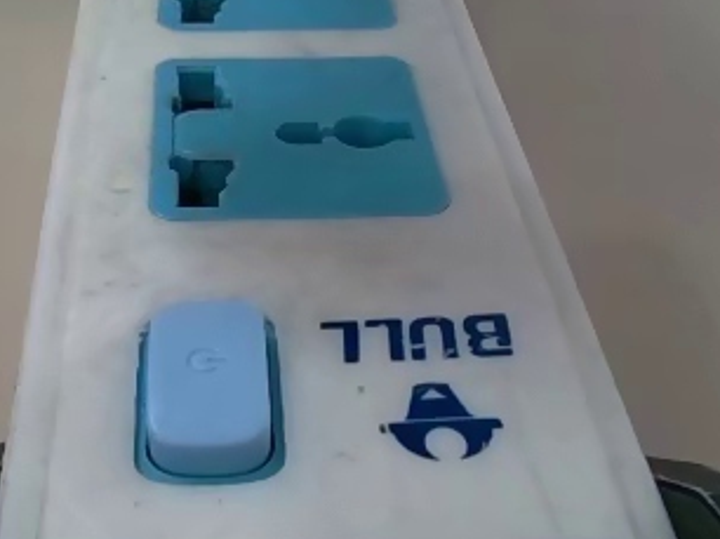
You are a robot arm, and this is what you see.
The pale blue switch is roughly 10 millimetres across.
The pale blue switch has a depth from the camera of 76 millimetres.
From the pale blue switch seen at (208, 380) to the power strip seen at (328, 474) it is 12 millimetres.
